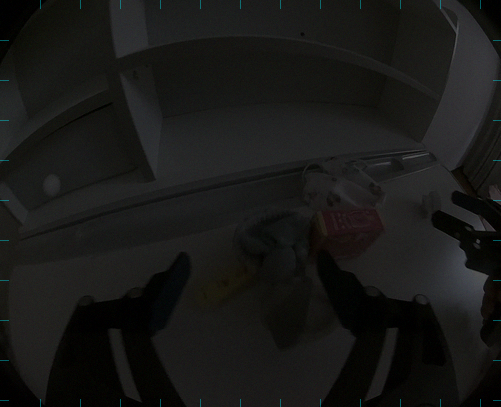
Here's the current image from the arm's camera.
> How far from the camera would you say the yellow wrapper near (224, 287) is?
135 millimeters
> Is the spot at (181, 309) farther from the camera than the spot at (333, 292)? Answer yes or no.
Yes
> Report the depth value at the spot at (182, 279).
95 millimeters
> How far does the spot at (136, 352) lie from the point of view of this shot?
39 millimeters
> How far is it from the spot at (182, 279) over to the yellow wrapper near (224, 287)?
48 millimeters
